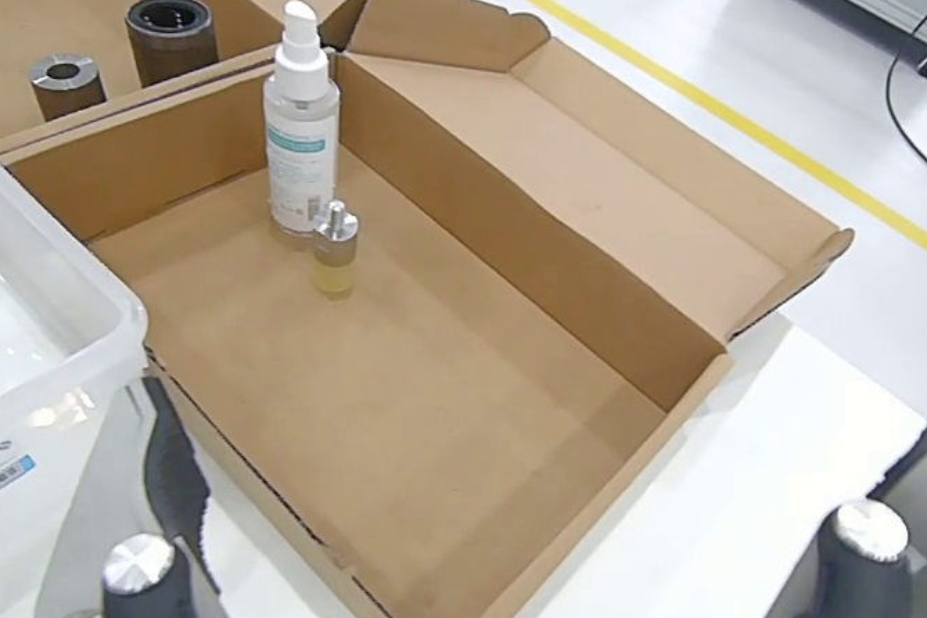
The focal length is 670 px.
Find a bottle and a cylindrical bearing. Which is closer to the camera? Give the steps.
Bottle: pixel (301, 104), depth ≈ 35.1 cm
Cylindrical bearing: pixel (172, 33), depth ≈ 40.3 cm
Compare the depths: 35.1 < 40.3
Closer to the camera: bottle
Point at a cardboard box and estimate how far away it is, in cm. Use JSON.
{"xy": [560, 262], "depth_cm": 40.8}
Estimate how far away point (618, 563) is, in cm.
35.0
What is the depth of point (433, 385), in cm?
38.1
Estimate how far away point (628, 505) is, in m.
0.371
